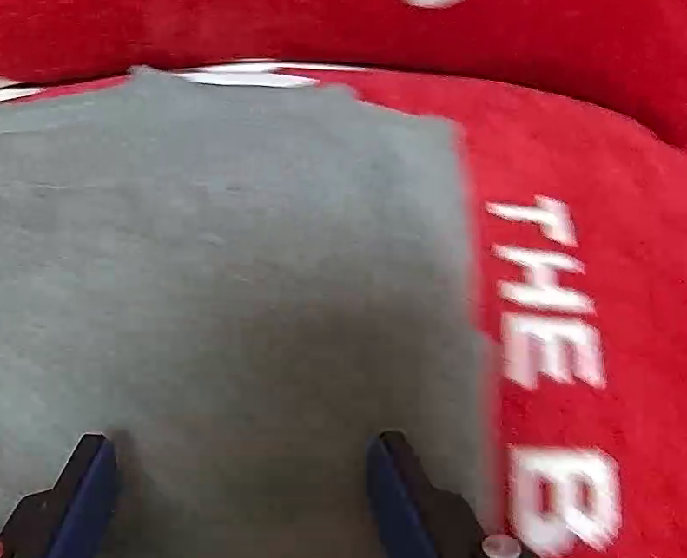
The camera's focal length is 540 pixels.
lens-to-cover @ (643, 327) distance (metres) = 0.185
